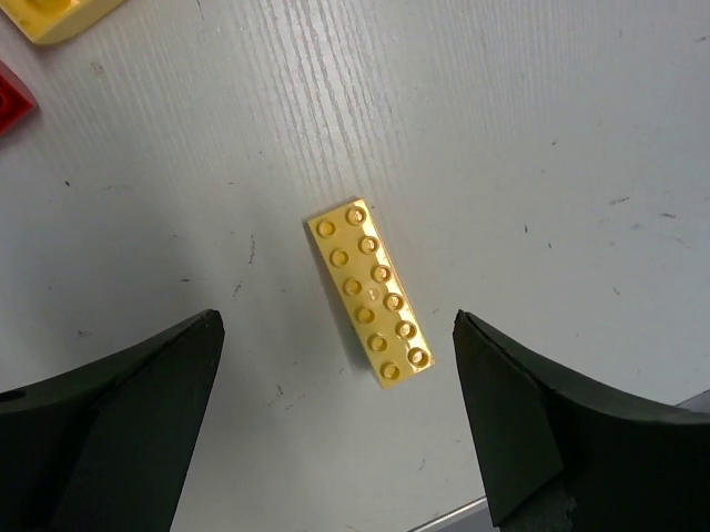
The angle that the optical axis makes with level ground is 68°.
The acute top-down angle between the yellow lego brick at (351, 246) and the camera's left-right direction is 69°.
